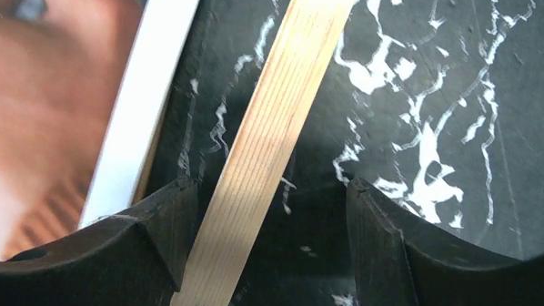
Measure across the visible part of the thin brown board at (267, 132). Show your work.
Physical size ≈ 1.9 cm
Endpoints: (243, 122), (295, 143)
Size in the image = √((295 - 243)² + (143 - 122)²) = 56 px
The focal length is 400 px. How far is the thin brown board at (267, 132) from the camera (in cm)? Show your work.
Distance from the camera = focal length × physical size / size in the image = 400 × 1.9 / 56 = 13.6 cm
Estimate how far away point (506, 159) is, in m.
0.152
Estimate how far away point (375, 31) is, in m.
0.146
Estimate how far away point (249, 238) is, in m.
0.137
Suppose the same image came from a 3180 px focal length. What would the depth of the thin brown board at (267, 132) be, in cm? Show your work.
Distance from the camera = focal length × physical size / size in the image = 3180 × 1.9 / 56 = 107.9 cm
